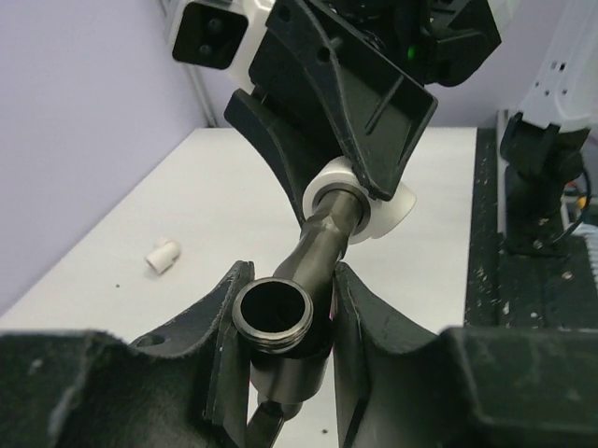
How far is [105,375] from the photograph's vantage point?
0.129 ft

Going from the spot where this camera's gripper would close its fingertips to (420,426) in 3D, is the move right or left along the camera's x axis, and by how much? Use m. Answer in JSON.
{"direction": "right", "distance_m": 0.019}

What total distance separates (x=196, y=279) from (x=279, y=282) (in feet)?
1.635

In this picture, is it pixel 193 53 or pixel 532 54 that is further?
pixel 532 54

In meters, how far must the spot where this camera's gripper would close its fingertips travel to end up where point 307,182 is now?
0.073

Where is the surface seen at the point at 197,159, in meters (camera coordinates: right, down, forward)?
(-0.242, -0.158, 0.866)

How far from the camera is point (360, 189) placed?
6.39 inches

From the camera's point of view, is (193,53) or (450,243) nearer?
(193,53)

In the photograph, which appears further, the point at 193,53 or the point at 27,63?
the point at 27,63

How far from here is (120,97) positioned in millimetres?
773

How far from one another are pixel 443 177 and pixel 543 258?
0.713ft

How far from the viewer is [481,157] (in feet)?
2.176

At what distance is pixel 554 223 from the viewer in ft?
1.649

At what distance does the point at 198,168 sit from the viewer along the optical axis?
0.831 m

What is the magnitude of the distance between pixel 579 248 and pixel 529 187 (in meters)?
0.100

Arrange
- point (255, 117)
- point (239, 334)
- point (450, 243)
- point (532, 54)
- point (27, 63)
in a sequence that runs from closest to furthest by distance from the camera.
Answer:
point (239, 334), point (255, 117), point (450, 243), point (27, 63), point (532, 54)

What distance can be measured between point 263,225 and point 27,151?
42.1 centimetres

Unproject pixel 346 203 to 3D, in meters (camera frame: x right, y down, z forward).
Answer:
(0.020, -0.010, 0.159)

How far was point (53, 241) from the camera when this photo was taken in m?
0.676

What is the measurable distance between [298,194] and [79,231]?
67.9 centimetres

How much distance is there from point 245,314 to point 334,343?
33 millimetres

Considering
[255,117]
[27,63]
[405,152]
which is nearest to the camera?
[405,152]

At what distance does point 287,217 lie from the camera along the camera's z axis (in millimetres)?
642

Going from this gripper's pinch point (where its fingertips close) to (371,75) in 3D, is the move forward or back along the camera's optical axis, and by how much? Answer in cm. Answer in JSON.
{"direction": "forward", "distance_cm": 4.2}

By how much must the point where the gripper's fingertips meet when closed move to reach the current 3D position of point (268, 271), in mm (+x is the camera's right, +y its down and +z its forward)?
(-44, 50, 407)

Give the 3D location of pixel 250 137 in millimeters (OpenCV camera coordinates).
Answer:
(-31, -55, 229)

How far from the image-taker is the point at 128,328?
1.734 ft
